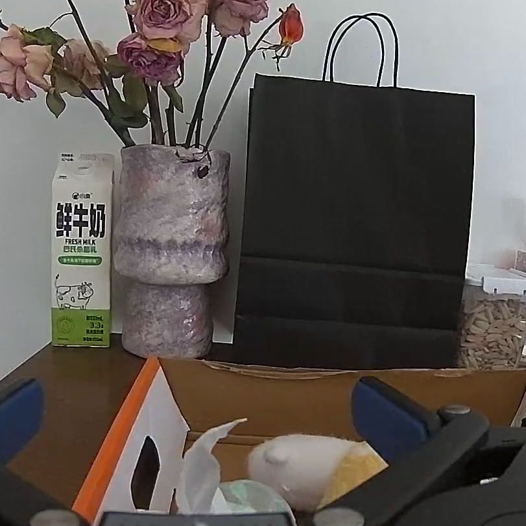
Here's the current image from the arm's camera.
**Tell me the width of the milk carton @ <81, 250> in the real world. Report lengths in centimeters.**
7.2

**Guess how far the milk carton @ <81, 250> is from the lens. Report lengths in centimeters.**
56.6

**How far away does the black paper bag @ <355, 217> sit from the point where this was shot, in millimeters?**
505

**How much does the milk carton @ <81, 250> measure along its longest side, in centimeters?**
23.7

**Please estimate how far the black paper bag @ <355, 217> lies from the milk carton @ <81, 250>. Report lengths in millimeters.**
317

